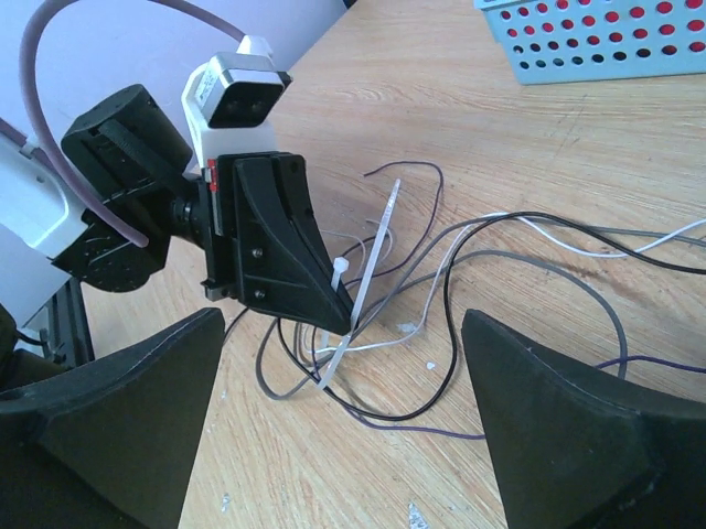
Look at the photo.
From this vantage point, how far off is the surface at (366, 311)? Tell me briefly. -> Roughly 323 mm from the viewpoint.
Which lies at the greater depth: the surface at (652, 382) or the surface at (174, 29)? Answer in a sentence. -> My answer is the surface at (174, 29).
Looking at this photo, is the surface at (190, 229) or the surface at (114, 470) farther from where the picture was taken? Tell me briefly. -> Looks like the surface at (190, 229).
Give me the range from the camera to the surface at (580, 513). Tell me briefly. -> Approximately 74 mm.
